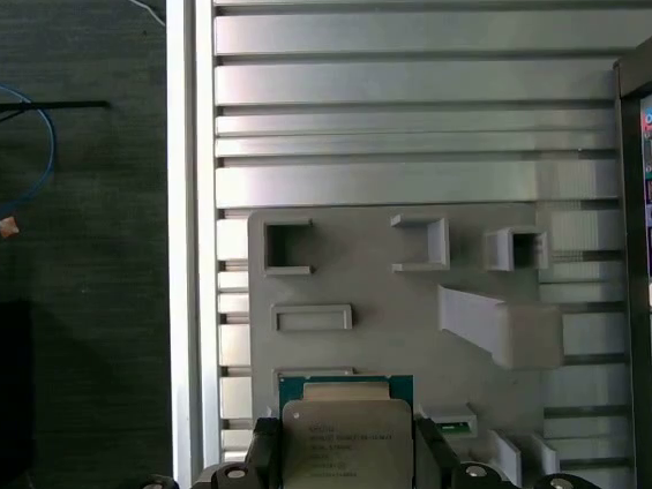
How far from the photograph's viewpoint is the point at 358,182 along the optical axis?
0.35 m

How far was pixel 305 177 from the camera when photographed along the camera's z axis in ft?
1.15

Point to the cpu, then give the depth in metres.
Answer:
(345, 433), 0.142 metres

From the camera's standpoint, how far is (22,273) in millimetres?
1190

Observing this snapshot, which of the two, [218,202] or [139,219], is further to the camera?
[139,219]

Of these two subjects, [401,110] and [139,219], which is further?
[139,219]

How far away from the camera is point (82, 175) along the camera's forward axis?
1201mm

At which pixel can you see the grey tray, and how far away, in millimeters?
(366,272), 341 millimeters

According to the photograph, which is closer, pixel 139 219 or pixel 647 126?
pixel 647 126

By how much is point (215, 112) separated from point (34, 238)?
1.08 metres

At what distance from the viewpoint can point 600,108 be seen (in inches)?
13.82

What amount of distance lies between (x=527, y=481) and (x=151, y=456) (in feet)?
3.66

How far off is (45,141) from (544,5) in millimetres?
1252

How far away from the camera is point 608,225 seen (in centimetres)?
34.9

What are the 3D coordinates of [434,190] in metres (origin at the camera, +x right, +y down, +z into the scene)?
(0.083, -0.041, 0.348)

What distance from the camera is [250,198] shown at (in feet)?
1.15

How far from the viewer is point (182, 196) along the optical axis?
0.35 metres

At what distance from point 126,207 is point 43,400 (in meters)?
0.54

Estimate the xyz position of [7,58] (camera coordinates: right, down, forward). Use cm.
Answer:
(-85.0, -49.8, 121.3)
